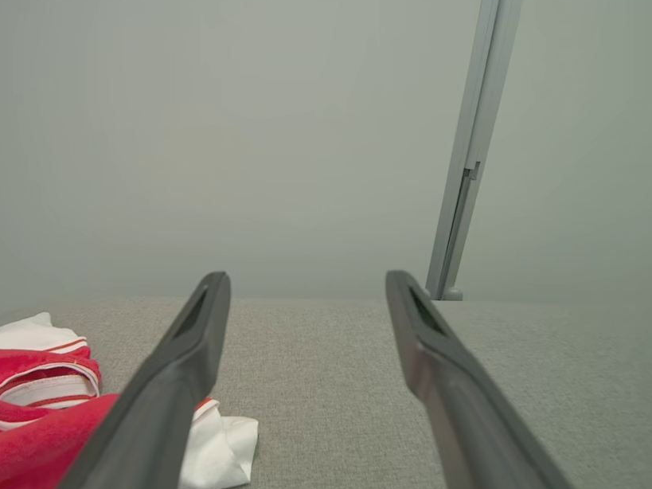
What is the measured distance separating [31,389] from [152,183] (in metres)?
0.455

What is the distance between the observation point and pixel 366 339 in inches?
15.30

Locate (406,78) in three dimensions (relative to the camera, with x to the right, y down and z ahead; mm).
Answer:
(126, -265, 620)

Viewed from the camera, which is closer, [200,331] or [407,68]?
[200,331]

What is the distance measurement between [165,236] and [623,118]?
0.832 meters

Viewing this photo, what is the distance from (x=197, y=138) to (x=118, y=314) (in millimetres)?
320

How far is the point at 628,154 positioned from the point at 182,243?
821 mm

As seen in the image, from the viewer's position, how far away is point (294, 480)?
241 millimetres

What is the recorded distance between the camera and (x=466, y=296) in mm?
810

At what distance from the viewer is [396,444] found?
0.269 meters

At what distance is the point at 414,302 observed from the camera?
0.091 meters

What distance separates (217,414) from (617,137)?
0.797 m

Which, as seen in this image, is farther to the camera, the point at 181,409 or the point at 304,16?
the point at 304,16

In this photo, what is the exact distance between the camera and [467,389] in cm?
6.9

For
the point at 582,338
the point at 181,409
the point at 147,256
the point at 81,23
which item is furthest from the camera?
the point at 147,256

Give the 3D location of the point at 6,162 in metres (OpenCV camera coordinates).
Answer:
(-0.518, -0.133, 0.604)

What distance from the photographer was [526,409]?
0.308 metres

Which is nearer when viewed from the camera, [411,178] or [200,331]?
[200,331]

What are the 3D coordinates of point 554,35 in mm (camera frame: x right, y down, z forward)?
(367, -336, 620)

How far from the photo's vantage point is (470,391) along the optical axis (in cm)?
6.9

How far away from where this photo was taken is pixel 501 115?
66.8 centimetres

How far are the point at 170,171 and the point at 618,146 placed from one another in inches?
30.99

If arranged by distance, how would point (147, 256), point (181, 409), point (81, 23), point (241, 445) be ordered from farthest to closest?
point (147, 256) → point (81, 23) → point (241, 445) → point (181, 409)
